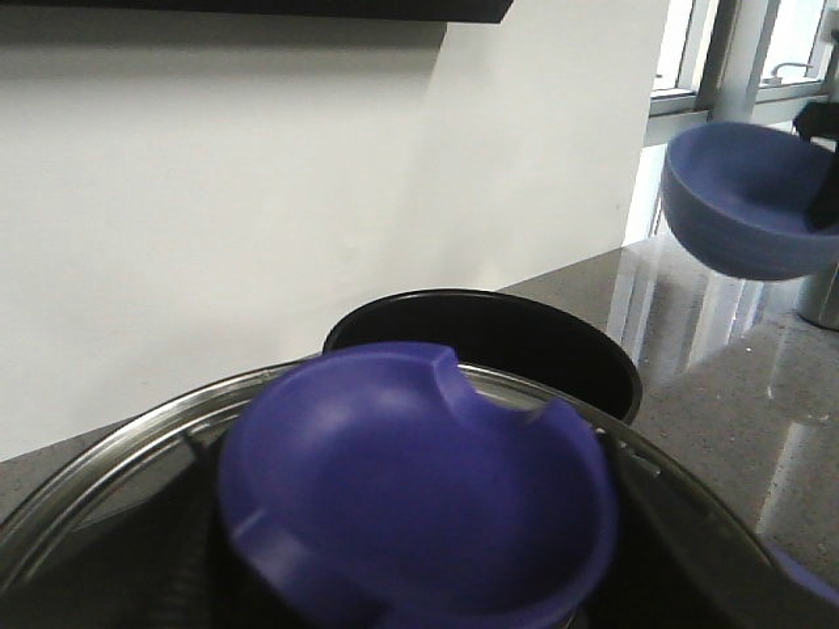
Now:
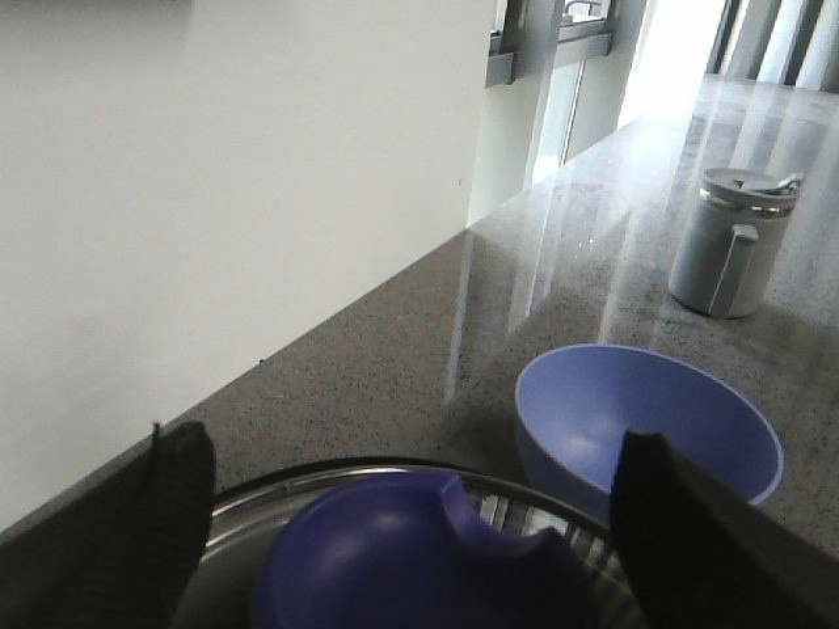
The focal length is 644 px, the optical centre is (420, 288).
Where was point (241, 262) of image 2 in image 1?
[445, 235]
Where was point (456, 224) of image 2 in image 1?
[614, 241]
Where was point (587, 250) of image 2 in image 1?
hidden
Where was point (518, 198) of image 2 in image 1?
hidden
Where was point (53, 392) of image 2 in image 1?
[335, 289]
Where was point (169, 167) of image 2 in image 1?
[411, 167]
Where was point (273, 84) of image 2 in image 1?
[477, 122]
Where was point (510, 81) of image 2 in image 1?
hidden
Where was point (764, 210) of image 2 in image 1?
out of view
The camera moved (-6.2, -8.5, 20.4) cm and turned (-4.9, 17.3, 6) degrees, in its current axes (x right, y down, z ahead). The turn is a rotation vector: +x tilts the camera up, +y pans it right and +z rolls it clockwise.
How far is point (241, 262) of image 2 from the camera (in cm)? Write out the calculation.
In image 1: (445, 235)
Lens distortion: small
Corrected for the turn = (445, 235) rotated by (4.9, -17.3, -6) degrees = (237, 184)
Disparity in y = 184 - 262 = -78 px
Pixels from centre = 184 - 288 = -104 px
Depth = (focal length × move down - pixels from centre × move ahead) / disparity = (644 × (-8.5) - (-104) × 20.4) / (-78) = (-5474 - (-2121.6)) / (-78) = -3352.4 / (-78) = 43.0 cm
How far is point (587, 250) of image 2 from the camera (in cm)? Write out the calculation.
In image 1: hidden, so can't triangulate
Estimated depth ≈ 73.8 cm
